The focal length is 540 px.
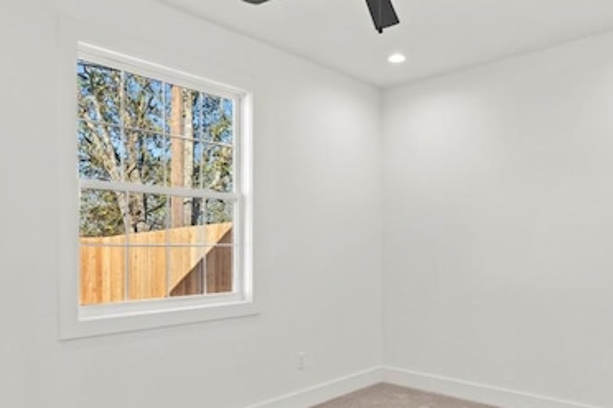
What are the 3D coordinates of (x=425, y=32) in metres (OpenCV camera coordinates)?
(0.79, -1.11, 3.60)

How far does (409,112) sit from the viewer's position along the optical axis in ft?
15.1

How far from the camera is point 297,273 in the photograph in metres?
4.01

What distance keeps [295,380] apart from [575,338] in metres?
2.00

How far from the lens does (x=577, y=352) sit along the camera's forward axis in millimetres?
3510

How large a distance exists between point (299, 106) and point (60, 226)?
6.40 ft

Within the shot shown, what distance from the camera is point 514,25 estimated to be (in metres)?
3.46

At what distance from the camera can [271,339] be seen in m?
3.76

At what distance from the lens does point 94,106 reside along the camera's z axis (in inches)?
122

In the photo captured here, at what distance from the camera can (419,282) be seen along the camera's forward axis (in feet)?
14.6

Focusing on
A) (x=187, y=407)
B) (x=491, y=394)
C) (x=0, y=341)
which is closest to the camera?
(x=0, y=341)

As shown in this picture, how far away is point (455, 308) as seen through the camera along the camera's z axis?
420 centimetres

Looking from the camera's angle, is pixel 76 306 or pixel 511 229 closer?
pixel 76 306

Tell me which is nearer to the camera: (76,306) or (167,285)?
(76,306)

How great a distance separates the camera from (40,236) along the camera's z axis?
2723mm

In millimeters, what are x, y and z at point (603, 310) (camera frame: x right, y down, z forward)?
(1972, 703, 3416)

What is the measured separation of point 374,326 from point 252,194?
1722 millimetres

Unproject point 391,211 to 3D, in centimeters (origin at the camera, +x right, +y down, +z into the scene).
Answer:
(74, 7, 467)

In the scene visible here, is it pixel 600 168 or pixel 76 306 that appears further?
pixel 600 168

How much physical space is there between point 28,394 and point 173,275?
3.41ft

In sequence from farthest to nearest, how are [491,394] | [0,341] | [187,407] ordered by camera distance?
[491,394]
[187,407]
[0,341]

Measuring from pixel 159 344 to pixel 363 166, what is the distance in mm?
2286

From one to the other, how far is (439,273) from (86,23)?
299 cm
